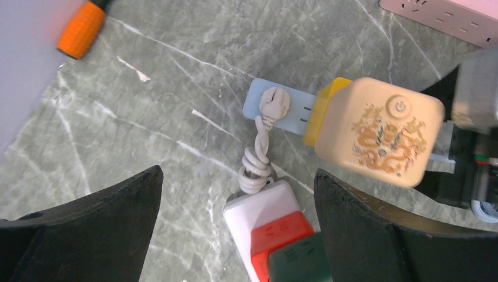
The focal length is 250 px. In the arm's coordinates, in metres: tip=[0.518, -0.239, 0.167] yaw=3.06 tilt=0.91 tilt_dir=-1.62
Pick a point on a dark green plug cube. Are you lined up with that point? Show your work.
Dark green plug cube: pixel (298, 261)
Spot straight below the gripper: (246, 162)
Error right in the picture ≈ 0.040 m
Error up in the picture ≈ -0.063 m
Picture right, in the arm's axes = (cos(yaw), sin(yaw)) = (cos(3.06), sin(3.06)) = (-0.997, 0.082)
Picture up, in the arm's axes = (-sin(yaw), cos(yaw)) = (-0.082, -0.997)
Move = error right · picture right + error up · picture up = 0.040 · (-0.997, 0.082) + (-0.063) · (-0.082, -0.997) = (-0.035, 0.066) m
Target = tip + move = (0.518, -0.239) + (-0.035, 0.066) = (0.483, -0.173) m
Length of the move = √((-0.035)² + 0.066²) = 0.075 m
Lined up (within 0.02 m)? 0.075 ≥ 0.02, so no
